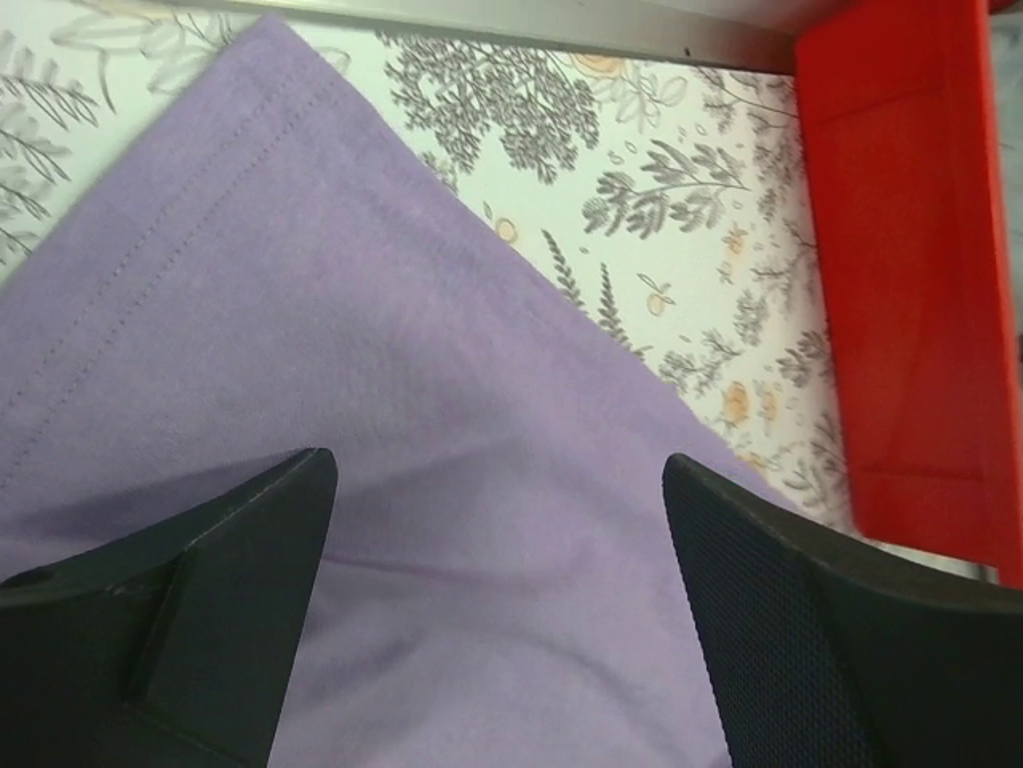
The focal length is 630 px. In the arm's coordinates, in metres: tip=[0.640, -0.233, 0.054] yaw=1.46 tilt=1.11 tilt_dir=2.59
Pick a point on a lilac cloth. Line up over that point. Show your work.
Lilac cloth: at (267, 288)
Going straight down, the gripper lands at: (423, 460)
Offset right in the image ≈ -0.044 m
Offset up in the image ≈ 0.041 m
Image right, in the arm's axes = (cos(yaw), sin(yaw)) = (cos(1.46), sin(1.46)) = (0.111, 0.994)
Image up, in the arm's axes = (-sin(yaw), cos(yaw)) = (-0.994, 0.111)
Move = offset right × image right + offset up × image up = -0.044 × (0.111, 0.994) + 0.041 × (-0.994, 0.111) = (-0.046, -0.039) m
New position = tip + move = (0.640, -0.233) + (-0.046, -0.039) = (0.594, -0.272) m
Distance to move = √((-0.046)² + (-0.039)²) = 0.060 m
Lined up to begin with (within 0.02 m)? 0.060 ≥ 0.02, so no
